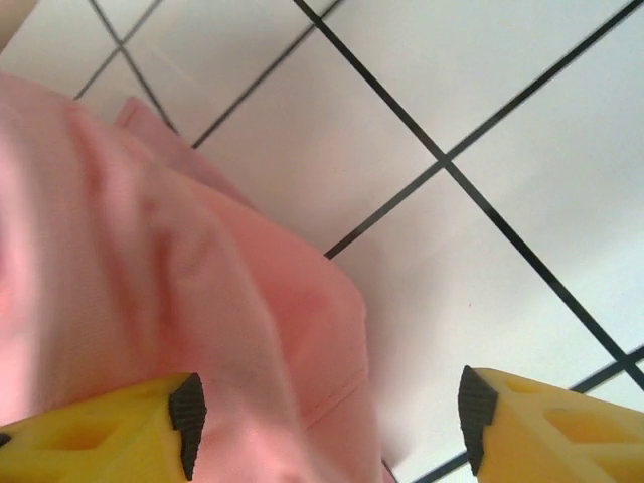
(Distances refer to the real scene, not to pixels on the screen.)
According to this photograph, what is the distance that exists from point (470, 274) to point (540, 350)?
38 mm

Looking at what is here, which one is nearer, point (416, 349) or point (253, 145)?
point (416, 349)

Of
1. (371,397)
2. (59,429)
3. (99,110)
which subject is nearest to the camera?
(59,429)

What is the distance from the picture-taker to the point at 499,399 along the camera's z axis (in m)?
0.072

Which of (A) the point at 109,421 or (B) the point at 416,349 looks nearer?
(A) the point at 109,421

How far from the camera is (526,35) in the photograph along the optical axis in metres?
0.163

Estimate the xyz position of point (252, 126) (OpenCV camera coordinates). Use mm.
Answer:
(-37, -64, 212)

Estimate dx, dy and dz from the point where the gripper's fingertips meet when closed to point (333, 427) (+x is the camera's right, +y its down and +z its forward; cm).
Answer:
(0.3, 3.9, 6.8)

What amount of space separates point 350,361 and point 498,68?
139 mm

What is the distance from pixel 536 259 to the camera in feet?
0.504

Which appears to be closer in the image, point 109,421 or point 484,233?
point 109,421

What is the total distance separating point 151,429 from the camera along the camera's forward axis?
0.225ft

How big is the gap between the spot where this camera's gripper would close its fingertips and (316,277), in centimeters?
8.4

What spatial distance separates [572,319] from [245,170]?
16.3 cm

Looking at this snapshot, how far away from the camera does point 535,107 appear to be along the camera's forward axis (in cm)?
15.9

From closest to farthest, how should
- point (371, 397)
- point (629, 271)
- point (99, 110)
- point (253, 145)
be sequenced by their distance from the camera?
point (629, 271)
point (371, 397)
point (253, 145)
point (99, 110)

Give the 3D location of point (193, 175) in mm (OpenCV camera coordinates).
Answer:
(-71, -39, 222)

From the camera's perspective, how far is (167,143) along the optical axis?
0.230m

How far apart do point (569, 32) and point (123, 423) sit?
0.197 meters

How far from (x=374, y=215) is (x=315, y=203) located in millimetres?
30

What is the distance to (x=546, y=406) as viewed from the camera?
7.0cm

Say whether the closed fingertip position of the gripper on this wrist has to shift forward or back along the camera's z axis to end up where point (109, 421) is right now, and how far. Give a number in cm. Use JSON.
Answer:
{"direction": "back", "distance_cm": 2.3}

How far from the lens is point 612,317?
143mm

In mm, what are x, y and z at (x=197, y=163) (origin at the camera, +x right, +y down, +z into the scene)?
(-69, -46, 221)

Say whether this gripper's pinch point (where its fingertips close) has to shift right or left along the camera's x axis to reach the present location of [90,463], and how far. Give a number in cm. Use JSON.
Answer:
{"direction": "left", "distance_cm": 3.5}

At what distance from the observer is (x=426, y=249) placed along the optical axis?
0.560ft

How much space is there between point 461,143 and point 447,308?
0.070 metres
